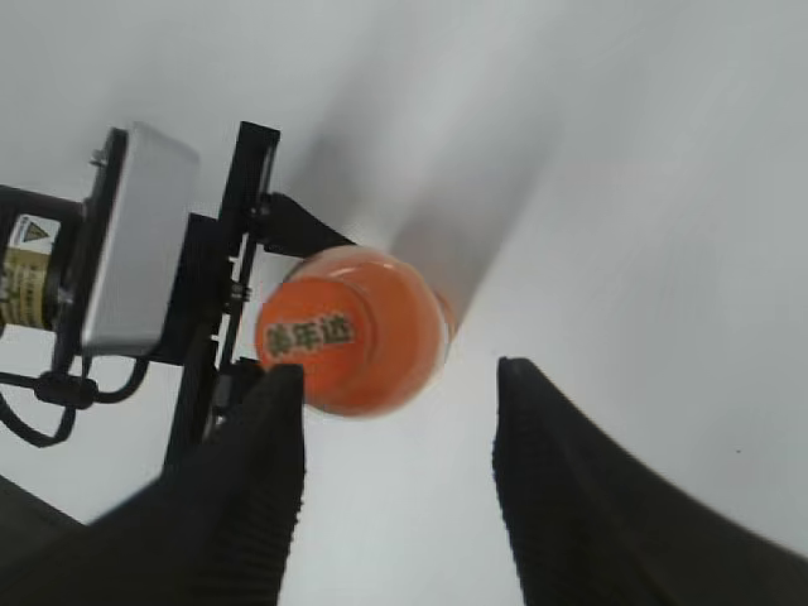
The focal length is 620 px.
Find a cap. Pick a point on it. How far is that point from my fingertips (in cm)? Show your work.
Where the fingertips would meet: pixel (401, 410), depth ≈ 12.1 cm
Cap: pixel (323, 333), depth ≈ 15.0 cm
Forward = object depth - fingertip depth = 15.0 - 12.1 = 2.9 cm
Right of the fingertips ≈ -1.9 cm
Down from the fingertips ≈ -1.2 cm
Straight-line distance = √(forward² + right² + down²) = √(2.9² + (-1.9)² + (-1.2)²) = 3.7 cm
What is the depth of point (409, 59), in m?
0.40
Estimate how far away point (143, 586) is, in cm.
5.7
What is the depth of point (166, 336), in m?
0.25
